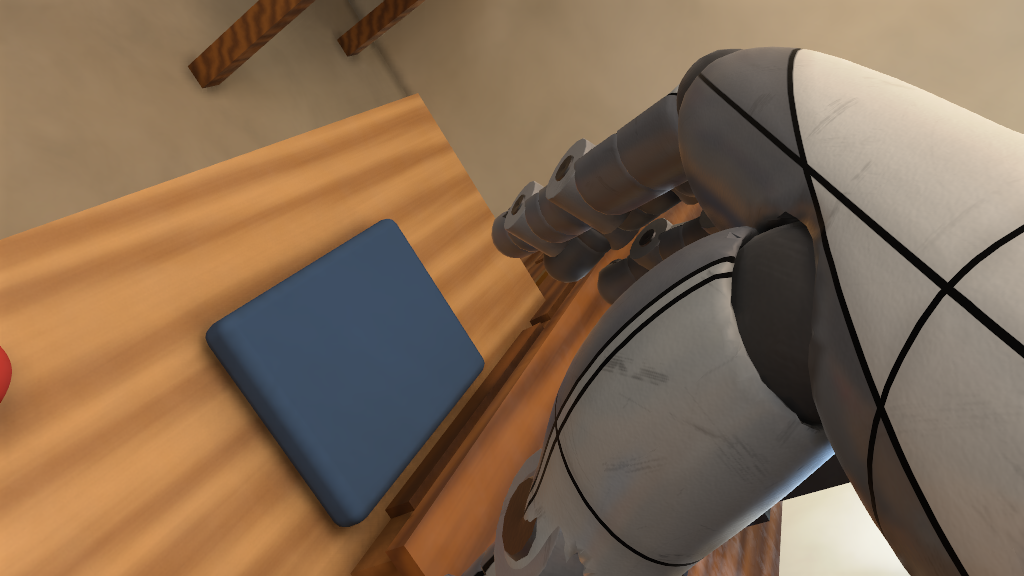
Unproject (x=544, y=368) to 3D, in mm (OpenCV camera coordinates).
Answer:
(35, 88, 826)

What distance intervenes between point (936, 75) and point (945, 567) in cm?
233.4

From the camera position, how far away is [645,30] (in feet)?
7.346

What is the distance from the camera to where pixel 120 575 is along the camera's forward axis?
47.7 cm

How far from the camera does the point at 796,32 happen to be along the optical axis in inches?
82.89

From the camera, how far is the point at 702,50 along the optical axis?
2206mm

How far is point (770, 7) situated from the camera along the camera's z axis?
210.4cm

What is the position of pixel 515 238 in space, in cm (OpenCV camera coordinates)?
(0.1, -1.4, 21.0)

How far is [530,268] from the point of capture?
1415 mm

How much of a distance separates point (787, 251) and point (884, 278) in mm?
15

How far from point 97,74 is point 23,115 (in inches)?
8.57

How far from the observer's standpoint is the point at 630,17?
7.347 ft

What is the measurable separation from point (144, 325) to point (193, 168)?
1.246 m

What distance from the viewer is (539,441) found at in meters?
0.759

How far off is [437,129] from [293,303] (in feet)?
1.532

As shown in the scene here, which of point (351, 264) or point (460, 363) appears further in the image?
point (460, 363)

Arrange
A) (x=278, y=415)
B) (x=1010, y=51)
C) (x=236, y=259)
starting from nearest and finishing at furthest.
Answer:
(x=278, y=415) → (x=236, y=259) → (x=1010, y=51)

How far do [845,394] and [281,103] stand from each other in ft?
6.964

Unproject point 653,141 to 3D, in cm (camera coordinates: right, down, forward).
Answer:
(2.7, -2.8, 14.7)

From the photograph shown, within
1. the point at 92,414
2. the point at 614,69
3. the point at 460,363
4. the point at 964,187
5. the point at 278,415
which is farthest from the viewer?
the point at 614,69

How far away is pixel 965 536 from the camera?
59mm

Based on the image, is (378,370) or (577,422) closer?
(577,422)

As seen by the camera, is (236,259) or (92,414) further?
(236,259)
